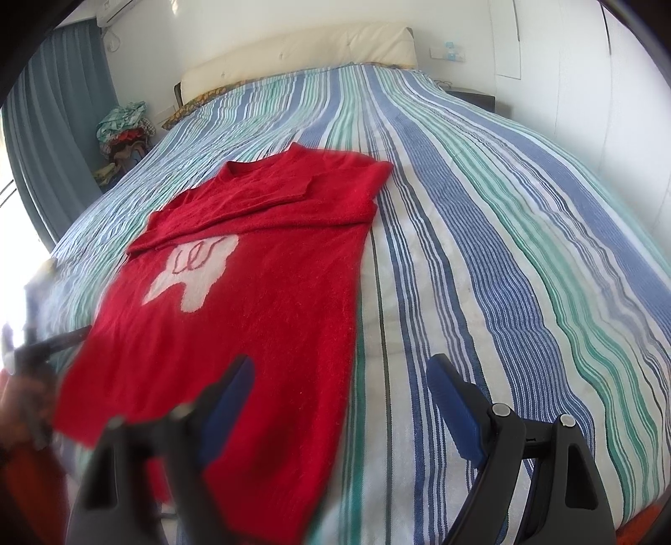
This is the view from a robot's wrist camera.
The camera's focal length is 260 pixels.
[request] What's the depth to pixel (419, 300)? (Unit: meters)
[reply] 0.175 meters
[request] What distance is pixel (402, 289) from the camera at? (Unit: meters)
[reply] 0.184 meters
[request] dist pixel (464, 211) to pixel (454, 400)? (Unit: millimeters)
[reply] 215 millimeters
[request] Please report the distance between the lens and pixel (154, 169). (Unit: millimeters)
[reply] 847 millimeters
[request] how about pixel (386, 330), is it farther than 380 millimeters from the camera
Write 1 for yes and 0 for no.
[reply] 0
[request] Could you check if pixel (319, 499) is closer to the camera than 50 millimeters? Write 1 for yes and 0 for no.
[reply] 0
